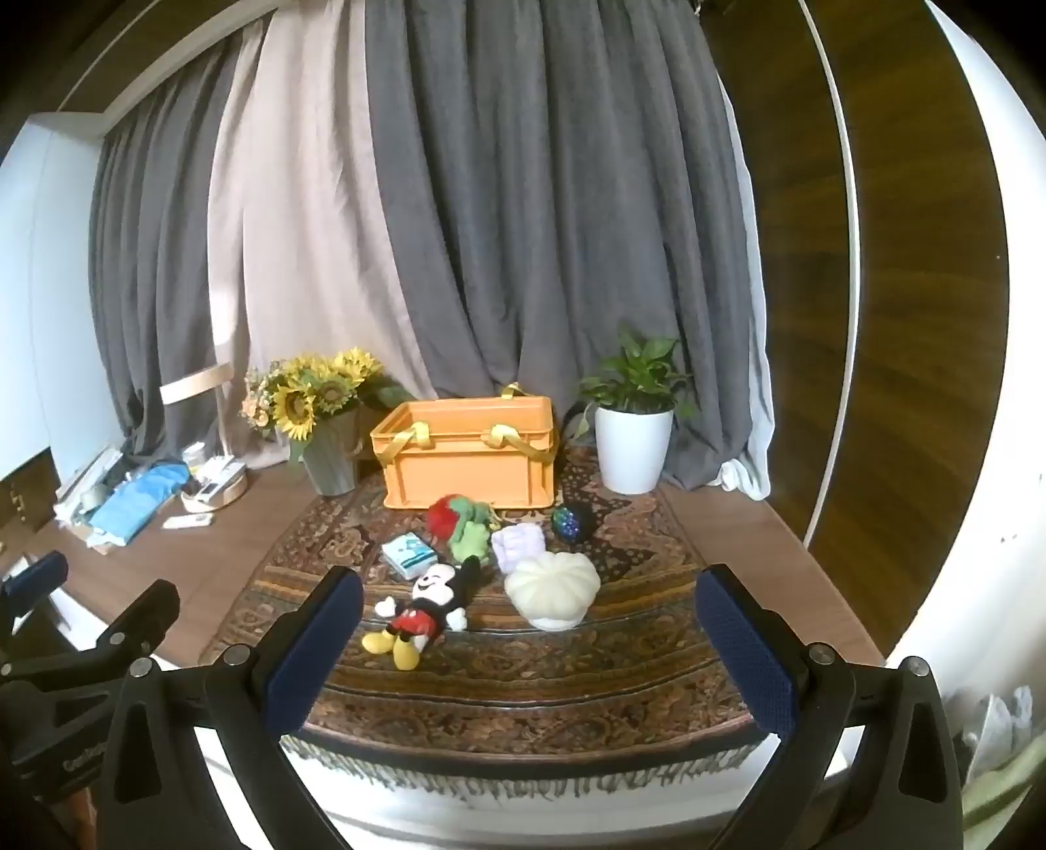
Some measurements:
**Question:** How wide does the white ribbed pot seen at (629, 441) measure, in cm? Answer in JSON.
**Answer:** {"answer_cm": 11.9}

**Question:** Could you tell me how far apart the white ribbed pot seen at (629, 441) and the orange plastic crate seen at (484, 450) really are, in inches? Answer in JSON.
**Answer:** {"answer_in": 9.2}

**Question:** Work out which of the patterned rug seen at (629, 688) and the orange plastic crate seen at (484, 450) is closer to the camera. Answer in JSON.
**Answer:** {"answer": "patterned rug"}

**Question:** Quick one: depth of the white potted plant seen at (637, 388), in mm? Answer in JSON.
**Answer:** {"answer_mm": 615}

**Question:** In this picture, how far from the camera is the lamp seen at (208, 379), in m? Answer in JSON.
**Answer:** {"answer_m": 0.593}

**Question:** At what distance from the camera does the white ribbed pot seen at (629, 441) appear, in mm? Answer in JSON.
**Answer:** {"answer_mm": 643}

